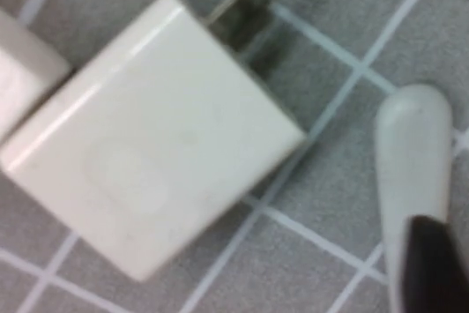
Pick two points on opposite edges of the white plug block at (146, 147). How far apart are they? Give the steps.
Actual size ≈ 5.2 cm
Edge pixels: (65, 225), (237, 62)
Size in the image = √((237 − 65)² + (225 − 62)²) = 237 px
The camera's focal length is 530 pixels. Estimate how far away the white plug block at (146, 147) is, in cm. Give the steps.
Depth = focal length × actual size ÷ size in the image = 530 × 5.2 ÷ 237 = 11.6 cm
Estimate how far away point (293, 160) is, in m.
0.154
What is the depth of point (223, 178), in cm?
12.1
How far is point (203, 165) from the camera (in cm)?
12.0
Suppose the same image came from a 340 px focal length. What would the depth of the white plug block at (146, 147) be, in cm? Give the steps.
Depth = focal length × actual size ÷ size in the image = 340 × 5.2 ÷ 237 = 7.5 cm
